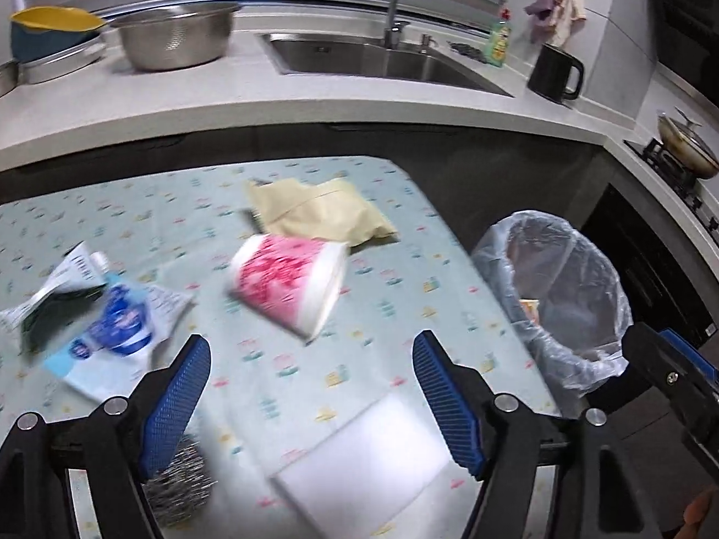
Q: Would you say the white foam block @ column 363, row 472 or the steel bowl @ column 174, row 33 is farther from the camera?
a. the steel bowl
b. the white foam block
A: a
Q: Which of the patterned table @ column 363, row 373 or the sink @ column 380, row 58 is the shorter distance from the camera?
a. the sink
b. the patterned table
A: b
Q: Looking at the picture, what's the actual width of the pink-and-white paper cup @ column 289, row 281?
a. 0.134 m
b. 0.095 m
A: b
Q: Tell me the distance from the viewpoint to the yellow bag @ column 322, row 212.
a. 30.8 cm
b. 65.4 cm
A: a
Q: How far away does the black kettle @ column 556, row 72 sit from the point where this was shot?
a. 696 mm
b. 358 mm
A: a
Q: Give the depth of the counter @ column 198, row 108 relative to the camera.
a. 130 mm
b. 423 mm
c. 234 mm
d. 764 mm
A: b
